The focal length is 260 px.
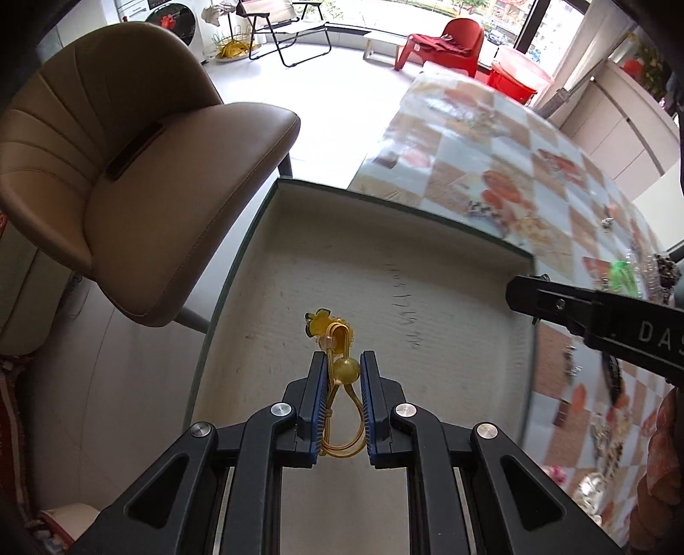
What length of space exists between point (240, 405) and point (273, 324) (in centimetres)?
6.1

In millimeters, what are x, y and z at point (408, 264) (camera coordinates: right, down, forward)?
(47, -21, 193)

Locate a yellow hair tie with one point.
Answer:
(343, 371)

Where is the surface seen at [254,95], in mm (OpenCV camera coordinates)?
(-500, -1087, 1097)

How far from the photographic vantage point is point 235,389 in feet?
0.509

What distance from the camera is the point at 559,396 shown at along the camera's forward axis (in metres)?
0.173

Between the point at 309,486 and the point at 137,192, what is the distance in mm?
520

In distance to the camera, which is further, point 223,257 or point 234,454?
point 223,257

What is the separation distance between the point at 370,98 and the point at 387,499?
1.525m

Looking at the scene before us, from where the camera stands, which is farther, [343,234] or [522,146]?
[522,146]

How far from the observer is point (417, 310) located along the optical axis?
0.603 feet

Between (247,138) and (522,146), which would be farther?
(247,138)

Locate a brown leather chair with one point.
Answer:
(128, 171)

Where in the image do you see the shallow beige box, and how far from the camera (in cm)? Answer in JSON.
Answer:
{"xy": [384, 273], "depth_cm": 19.0}

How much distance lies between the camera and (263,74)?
1.183 metres

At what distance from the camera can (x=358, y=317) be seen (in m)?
0.179

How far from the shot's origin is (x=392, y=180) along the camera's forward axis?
0.227 m

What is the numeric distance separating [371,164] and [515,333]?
0.658ft

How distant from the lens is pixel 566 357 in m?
0.185

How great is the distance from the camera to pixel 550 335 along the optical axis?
191 mm
